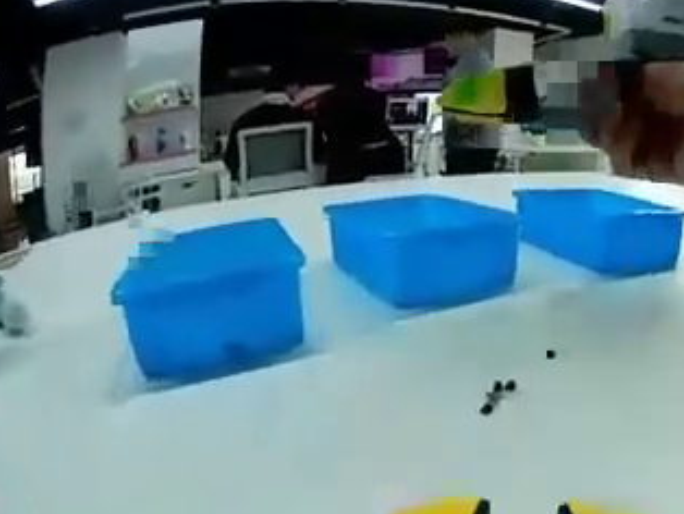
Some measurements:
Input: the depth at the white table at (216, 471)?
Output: Around 6.7 in.
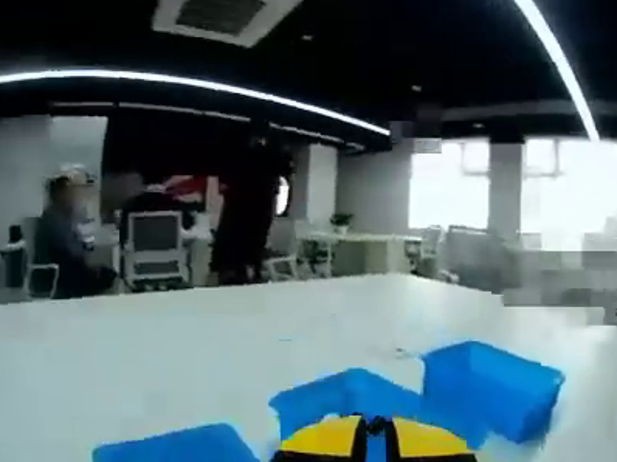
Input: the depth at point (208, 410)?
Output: Around 12.7 in.
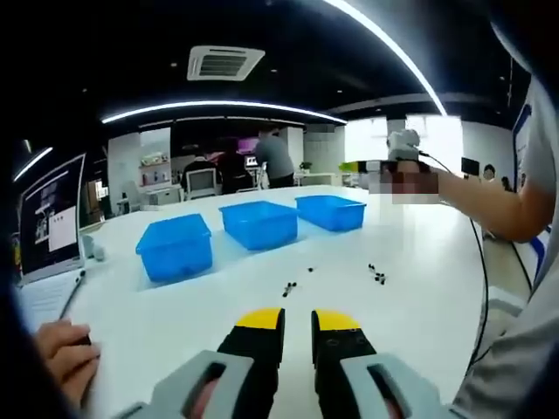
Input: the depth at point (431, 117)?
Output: Around 112.9 in.
